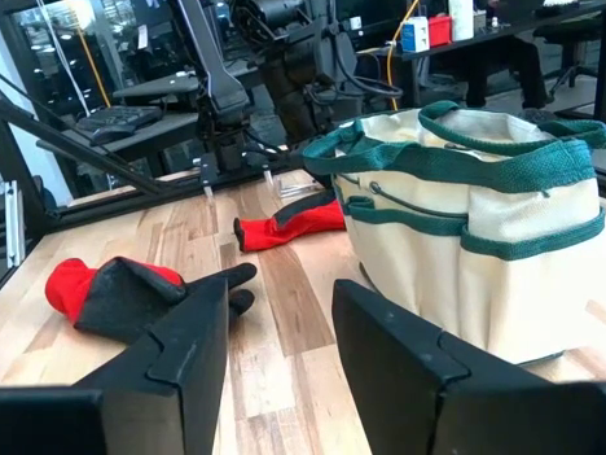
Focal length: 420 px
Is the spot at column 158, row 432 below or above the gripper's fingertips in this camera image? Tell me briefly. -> The spot at column 158, row 432 appears below the gripper's fingertips in the camera image.
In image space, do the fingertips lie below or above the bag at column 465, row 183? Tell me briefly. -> In the image, the fingertips are below the bag at column 465, row 183.
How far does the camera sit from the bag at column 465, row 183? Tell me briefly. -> About 21.7 centimetres.
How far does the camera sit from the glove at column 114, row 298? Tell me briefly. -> About 42.6 centimetres.
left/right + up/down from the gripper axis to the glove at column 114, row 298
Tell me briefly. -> 14.4 centimetres to the left and 16.6 centimetres down.
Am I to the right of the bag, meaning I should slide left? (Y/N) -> N
